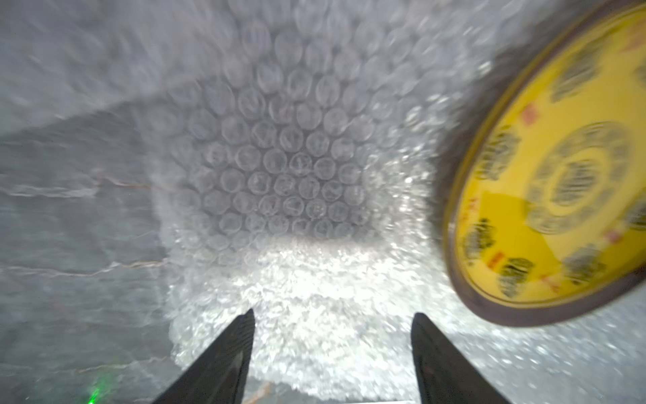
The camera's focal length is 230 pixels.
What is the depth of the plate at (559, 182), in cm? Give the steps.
Actual span ≈ 13.9 cm
Edges: (544, 50), (544, 325)
Span in the image = 325 − 50 = 275 px
Distance from the camera = focal length × actual span ÷ span in the image = 230 × 13.9 ÷ 275 = 11.6 cm
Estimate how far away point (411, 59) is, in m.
0.088
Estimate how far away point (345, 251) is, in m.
0.121
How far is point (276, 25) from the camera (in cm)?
8.0
